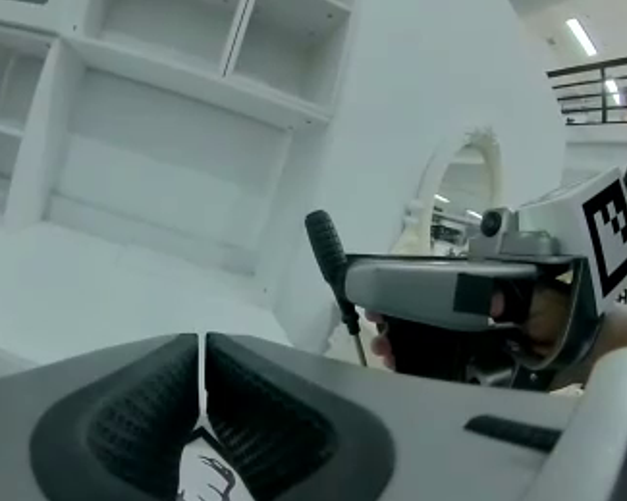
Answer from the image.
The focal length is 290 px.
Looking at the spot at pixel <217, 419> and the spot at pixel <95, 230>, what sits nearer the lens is the spot at pixel <217, 419>.
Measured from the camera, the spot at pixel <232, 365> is 9.4 centimeters away.
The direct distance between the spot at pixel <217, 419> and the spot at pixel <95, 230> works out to 90.5 centimeters.
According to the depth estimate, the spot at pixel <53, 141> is 55.0 centimeters from the camera.
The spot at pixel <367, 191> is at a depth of 118.5 centimeters.
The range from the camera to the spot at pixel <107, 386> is 6.1 centimeters.
